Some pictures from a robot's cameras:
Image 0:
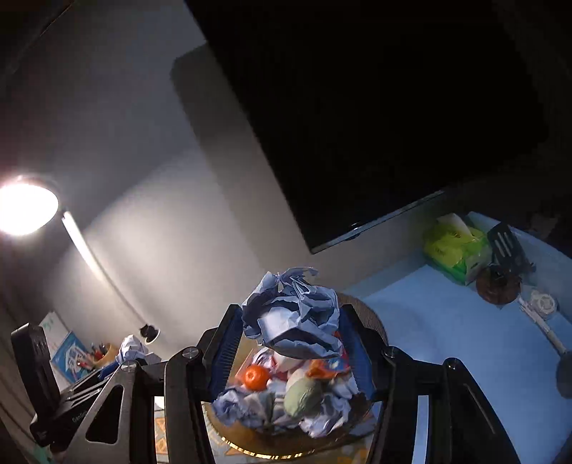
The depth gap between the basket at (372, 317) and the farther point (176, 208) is 7.5 cm.
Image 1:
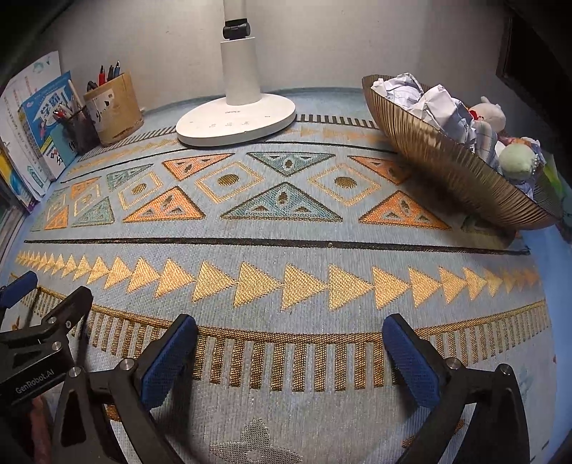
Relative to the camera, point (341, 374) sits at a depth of 9.9 cm.
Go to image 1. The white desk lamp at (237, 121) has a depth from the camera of 21.7 cm.
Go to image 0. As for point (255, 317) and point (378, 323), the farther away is point (378, 323).
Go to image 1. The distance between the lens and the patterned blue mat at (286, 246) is 14.2 cm.
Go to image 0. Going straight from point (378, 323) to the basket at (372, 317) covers 1.7 cm.
